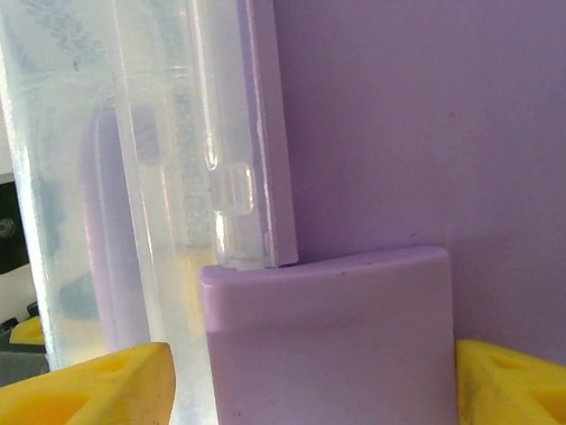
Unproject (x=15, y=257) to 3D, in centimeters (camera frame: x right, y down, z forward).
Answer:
(-12.4, 2.1, 21.1)

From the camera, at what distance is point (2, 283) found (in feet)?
0.688

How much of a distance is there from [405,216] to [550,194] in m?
0.031

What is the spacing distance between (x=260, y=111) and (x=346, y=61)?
1.8 cm

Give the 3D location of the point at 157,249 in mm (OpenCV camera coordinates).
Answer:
(-29, 9, 104)

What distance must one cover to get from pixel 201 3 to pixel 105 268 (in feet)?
0.235

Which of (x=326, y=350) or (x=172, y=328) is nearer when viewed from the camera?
(x=326, y=350)

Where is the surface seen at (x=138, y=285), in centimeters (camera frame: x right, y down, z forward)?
(-3.6, 1.8, 11.3)

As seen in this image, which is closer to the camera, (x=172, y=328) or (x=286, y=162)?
(x=286, y=162)

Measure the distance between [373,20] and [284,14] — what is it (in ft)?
0.053

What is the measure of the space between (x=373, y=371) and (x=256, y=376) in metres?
0.021

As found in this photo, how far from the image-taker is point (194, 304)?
0.102m

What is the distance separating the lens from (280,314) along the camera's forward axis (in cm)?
7.6

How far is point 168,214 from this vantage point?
0.101 meters

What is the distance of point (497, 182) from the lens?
0.083 m

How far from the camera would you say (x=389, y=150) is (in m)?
0.080

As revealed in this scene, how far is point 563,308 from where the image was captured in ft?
0.294

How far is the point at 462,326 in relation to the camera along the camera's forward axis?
3.42 inches

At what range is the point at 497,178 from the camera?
0.083 metres

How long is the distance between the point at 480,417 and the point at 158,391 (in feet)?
0.195
